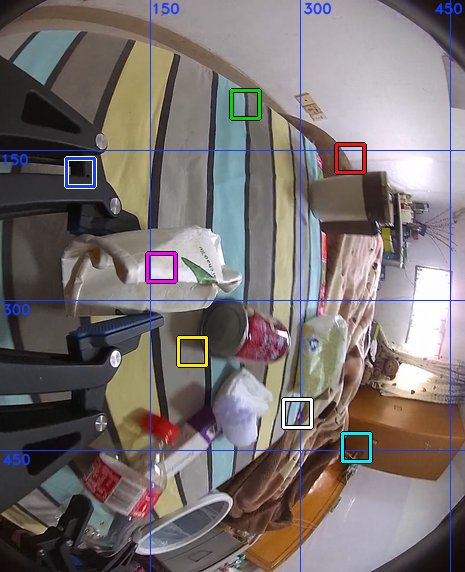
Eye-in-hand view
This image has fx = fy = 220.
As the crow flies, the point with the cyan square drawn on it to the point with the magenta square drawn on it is 238 cm.
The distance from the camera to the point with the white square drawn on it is 40 cm.
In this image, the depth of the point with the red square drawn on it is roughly 125 cm.
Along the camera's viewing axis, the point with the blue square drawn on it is 6 cm out.
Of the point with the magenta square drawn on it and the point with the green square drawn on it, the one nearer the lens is the point with the magenta square drawn on it.
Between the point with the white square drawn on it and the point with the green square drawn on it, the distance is 56 cm.
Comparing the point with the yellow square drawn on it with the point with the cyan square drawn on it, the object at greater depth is the point with the cyan square drawn on it.
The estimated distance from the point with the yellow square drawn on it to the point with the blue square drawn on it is 16 cm.
